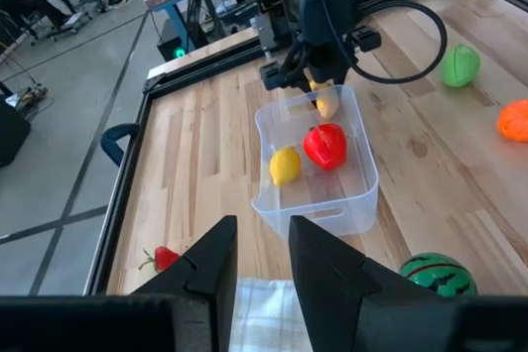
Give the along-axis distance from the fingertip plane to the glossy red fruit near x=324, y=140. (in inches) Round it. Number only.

13

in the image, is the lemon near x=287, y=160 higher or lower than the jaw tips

Higher

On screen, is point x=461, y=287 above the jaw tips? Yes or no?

No

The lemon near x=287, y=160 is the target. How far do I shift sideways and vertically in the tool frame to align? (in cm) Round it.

right by 6 / down by 8

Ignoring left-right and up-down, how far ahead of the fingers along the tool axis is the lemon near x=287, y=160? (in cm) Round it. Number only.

35

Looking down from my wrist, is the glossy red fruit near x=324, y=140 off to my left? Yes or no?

No

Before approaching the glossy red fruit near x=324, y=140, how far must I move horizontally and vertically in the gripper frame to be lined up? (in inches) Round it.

right by 4 / down by 2

